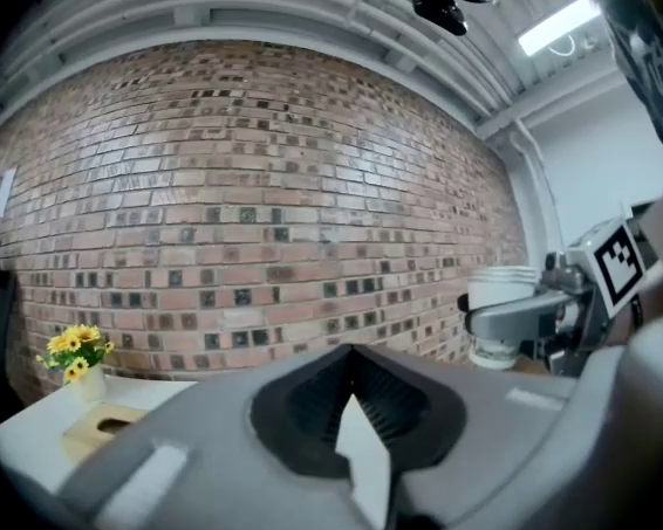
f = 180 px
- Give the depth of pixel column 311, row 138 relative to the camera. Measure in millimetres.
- About 565 millimetres
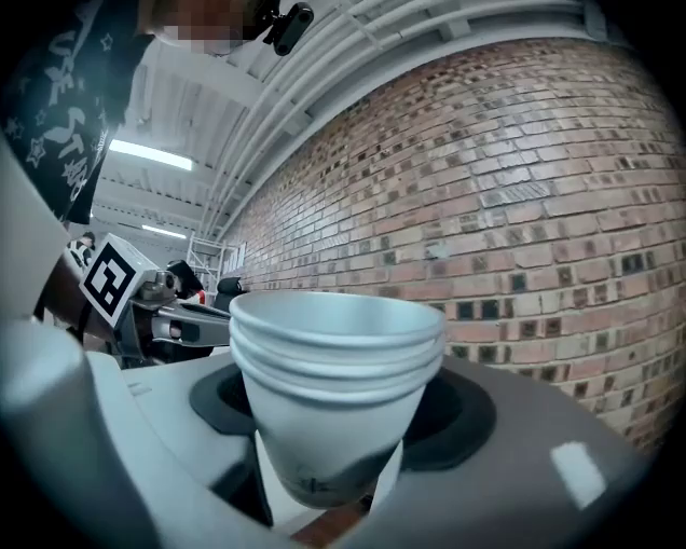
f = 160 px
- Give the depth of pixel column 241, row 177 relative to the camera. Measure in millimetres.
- About 1658 millimetres
